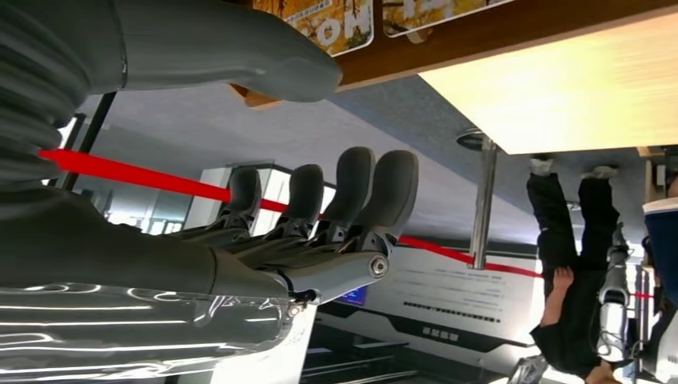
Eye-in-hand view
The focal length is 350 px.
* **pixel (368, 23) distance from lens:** 0.107 metres
